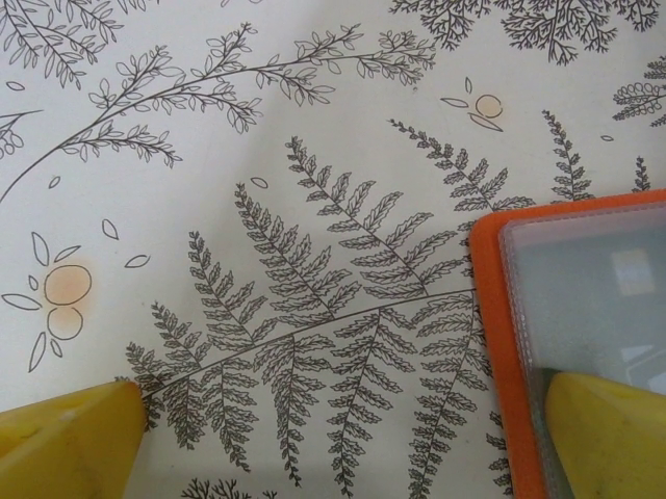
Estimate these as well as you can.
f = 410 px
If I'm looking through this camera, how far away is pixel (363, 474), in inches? 3.9 in
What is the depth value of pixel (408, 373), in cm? 10.2 cm
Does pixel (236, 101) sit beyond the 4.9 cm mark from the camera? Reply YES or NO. YES
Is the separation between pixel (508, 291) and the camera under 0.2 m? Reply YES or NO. YES
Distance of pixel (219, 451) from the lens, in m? 0.099 m
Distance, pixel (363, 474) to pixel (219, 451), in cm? 3.6 cm
